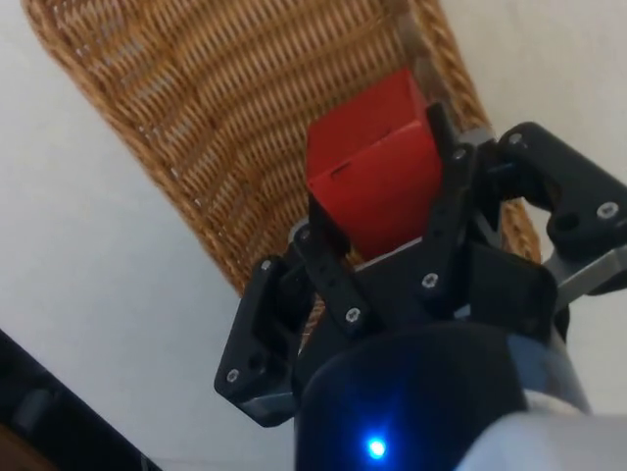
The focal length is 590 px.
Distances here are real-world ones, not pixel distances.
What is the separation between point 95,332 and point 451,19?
15.78 inches

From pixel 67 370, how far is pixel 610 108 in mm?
517

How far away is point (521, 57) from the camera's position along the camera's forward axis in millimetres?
345

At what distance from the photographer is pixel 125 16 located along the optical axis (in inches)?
13.32

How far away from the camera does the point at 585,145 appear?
0.376 m

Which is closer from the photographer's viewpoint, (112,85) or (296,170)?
(112,85)

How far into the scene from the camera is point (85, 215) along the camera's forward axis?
45.7cm

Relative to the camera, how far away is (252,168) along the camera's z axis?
399 mm

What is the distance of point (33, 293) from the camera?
0.520 m

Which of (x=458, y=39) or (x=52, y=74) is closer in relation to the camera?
(x=458, y=39)

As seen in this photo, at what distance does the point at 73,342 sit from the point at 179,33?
332 millimetres

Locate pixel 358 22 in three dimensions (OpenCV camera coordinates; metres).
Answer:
(0.024, -0.123, 0.330)

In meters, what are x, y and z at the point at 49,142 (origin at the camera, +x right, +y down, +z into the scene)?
(-0.185, -0.072, 0.419)

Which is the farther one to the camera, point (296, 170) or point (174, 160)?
point (296, 170)

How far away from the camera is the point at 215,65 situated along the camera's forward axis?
0.354 m

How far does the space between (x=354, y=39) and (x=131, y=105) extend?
0.131 m

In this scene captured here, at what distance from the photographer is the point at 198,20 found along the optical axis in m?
0.339

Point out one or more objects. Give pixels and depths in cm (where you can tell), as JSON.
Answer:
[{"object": "basket", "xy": [226, 118], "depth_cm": 37.7}, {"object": "red cube", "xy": [377, 177]}]
